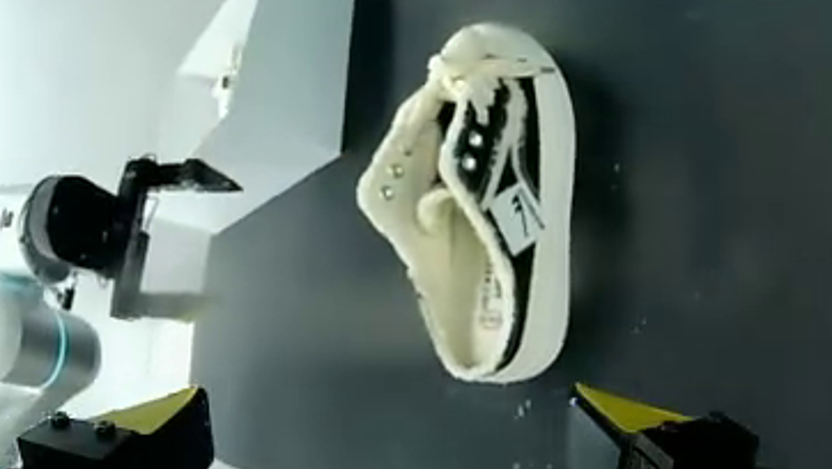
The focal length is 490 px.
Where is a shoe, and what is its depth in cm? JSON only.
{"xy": [481, 198], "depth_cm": 26.1}
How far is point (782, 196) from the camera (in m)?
0.194
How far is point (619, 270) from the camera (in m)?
0.265
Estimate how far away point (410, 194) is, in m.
0.312
